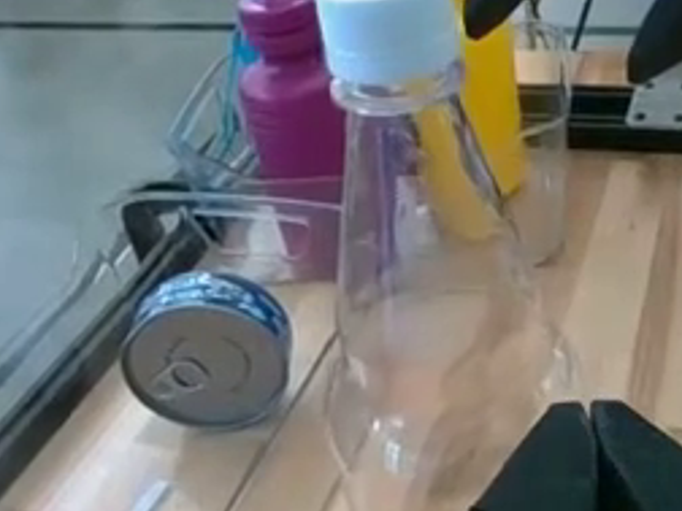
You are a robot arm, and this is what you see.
please estimate depth for the point at (25, 50)
Answer in a sentence.

The camera is separated from the point at (25, 50) by 3640 mm.

I'd like the distance from the camera to the point at (334, 41). Answer in a sentence.

Looking through the camera, the point at (334, 41) is about 209 mm away.

How far does the point at (602, 95) lie from the point of view of this shot? Answer in a sentence.

The distance between the camera and the point at (602, 95) comes out to 701 mm.

Tell me how far into the scene the point at (223, 450) sits, measured from the camera. Answer in a sentence.

Seen from the camera, the point at (223, 450) lies at a depth of 497 mm.

Depth check: is the point at (174, 463) in front of the point at (66, 141) from the camera's point of view? (yes/no)

yes

what is distance of the point at (667, 125) to the camera
Answer in a sentence.

The z-distance from the camera to the point at (667, 125) is 638 mm.

Find the real distance, not the image one, between the point at (66, 141) and the point at (223, 450). Answer in a sentence.

A string stretched from the point at (66, 141) to the point at (223, 450) would measure 2581 mm.

